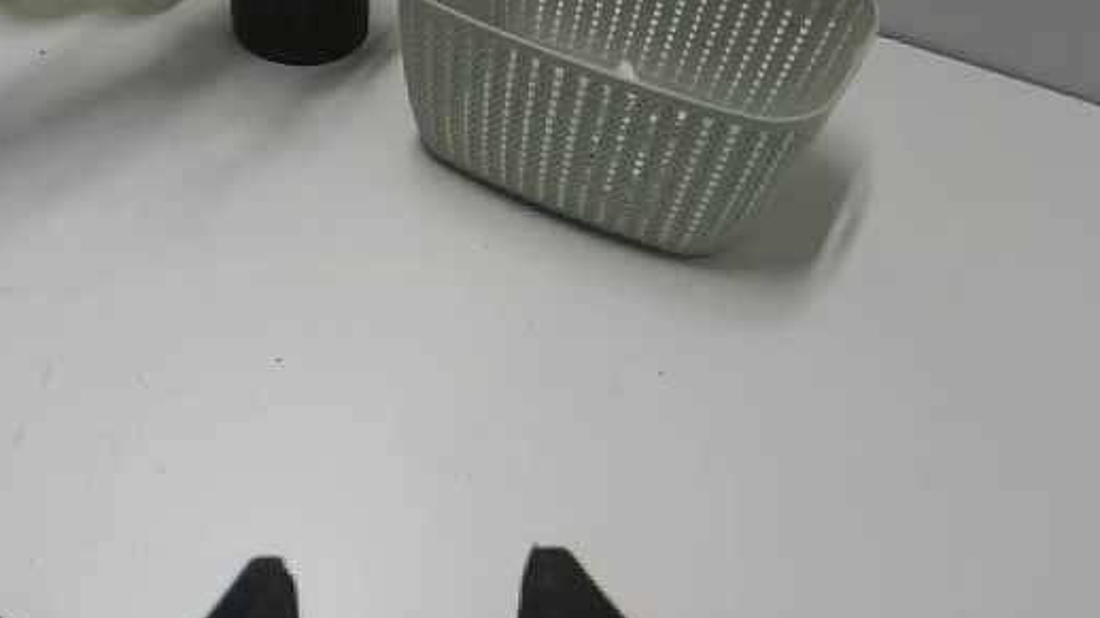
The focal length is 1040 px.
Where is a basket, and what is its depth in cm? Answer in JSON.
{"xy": [640, 90], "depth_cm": 42.7}
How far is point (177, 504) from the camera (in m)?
0.393
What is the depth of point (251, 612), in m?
0.101
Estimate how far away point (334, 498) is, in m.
0.399
